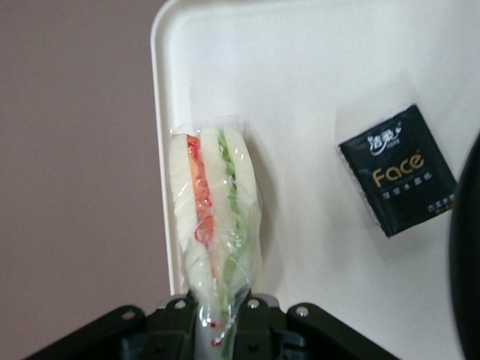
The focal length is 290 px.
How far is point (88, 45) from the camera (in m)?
0.233
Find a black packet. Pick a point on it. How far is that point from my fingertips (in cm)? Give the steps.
Where the fingertips would meet: pixel (225, 279), depth ≈ 15.5 cm
Black packet: pixel (395, 160), depth ≈ 18.2 cm
Forward = object depth - fingertip depth = 18.2 - 15.5 = 2.7 cm
Right of the fingertips ≈ 10.6 cm
Down from the fingertips ≈ -6.6 cm
Total distance = sqrt(forward^2 + right^2 + down^2) = sqrt(2.7^2 + 10.6^2 + (-6.6)^2) = 12.8 cm
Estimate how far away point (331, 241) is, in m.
0.225
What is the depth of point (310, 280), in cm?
23.2
